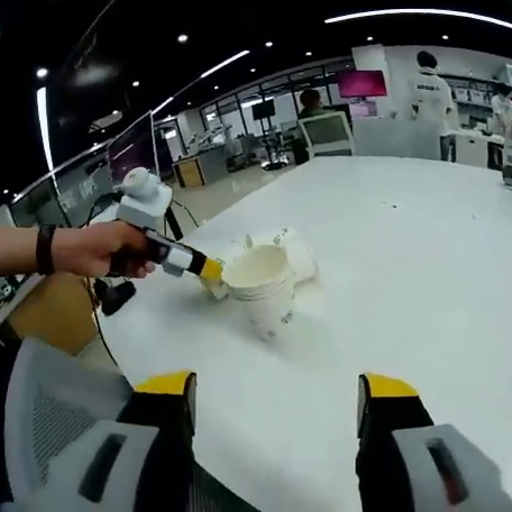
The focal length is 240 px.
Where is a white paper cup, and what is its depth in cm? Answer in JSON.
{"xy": [270, 292], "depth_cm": 22.9}
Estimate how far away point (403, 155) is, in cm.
90.0
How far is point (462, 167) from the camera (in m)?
0.701
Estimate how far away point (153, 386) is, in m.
0.085
